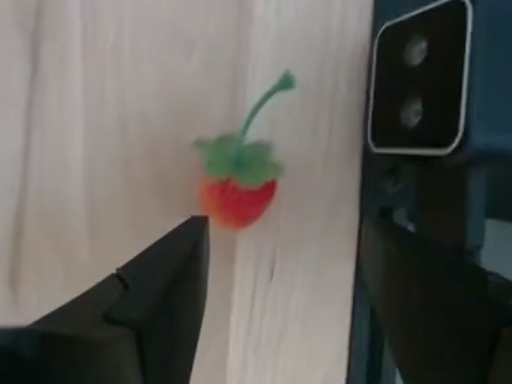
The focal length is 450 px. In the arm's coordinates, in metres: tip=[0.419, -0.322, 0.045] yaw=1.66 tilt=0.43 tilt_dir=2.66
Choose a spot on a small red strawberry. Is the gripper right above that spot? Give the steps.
Small red strawberry: at (239, 196)
Going straight down, the gripper lands at: (255, 222)
Gap right in the picture ≈ -0.006 m
Gap up in the picture ≈ 0.010 m
Picture right, in the arm's axes = (cos(yaw), sin(yaw)) = (cos(1.66), sin(1.66)) = (-0.089, 0.996)
Picture up, in the arm's axes = (-sin(yaw), cos(yaw)) = (-0.996, -0.089)
Move = gap right * picture right + gap up * picture up = -0.006 * (-0.089, 0.996) + 0.010 * (-0.996, -0.089) = (-0.009, -0.007) m
Target = tip + move = (0.419, -0.322) + (-0.009, -0.007) = (0.410, -0.329) m
Distance to move = sqrt((-0.009)^2 + (-0.007)^2) = 0.011 m
Lined up (within 0.02 m)? 0.011 < 0.02, so yes
